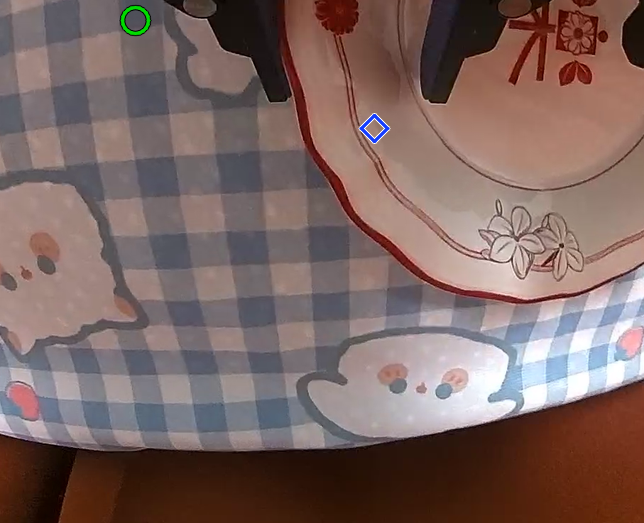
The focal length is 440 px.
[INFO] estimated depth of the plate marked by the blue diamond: 10.7cm
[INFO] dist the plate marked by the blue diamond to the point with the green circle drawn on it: 8.4cm
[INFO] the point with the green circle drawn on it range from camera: 11.3cm
